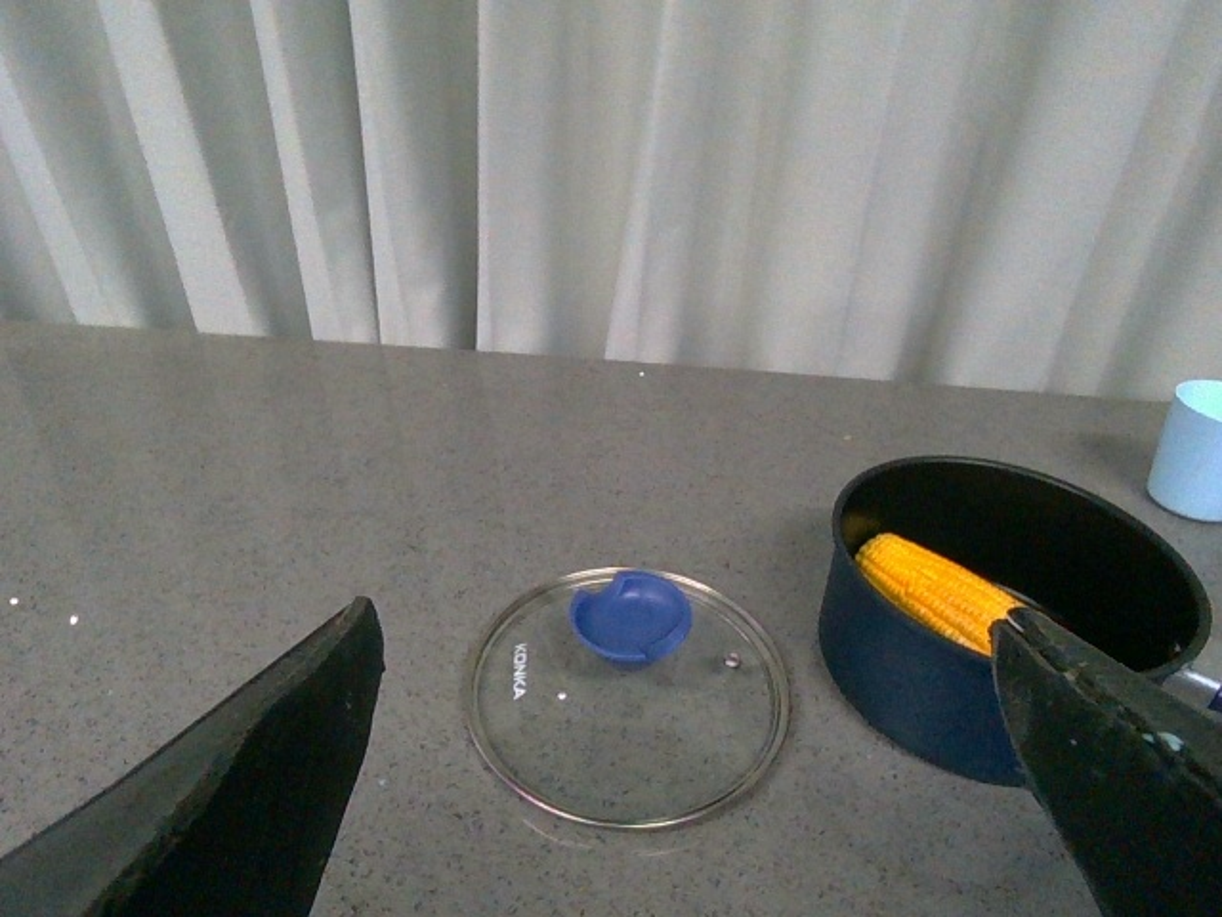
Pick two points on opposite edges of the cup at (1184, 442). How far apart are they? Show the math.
Physical size ≈ 9.5 cm
Edges: (1184, 383), (1184, 514)
Size in the image = 514 − 383 = 131 px
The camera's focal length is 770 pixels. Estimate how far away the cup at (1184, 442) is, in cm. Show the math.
Distance from the camera = focal length × physical size / size in the image = 770 × 9.5 / 131 = 55.8 cm
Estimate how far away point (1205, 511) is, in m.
0.54
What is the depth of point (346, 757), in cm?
9.0
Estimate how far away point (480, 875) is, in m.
0.31
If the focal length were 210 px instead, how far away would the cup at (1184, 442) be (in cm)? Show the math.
Distance from the camera = focal length × physical size / size in the image = 210 × 9.5 / 131 = 15.2 cm
